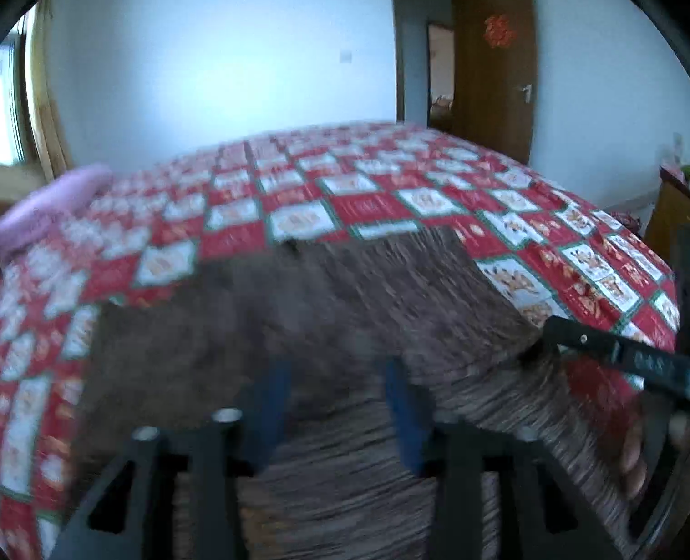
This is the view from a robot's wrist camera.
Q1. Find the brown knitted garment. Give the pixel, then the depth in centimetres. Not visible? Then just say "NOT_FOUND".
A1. (296,329), 21.2 cm

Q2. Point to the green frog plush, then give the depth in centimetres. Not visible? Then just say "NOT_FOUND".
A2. NOT_FOUND

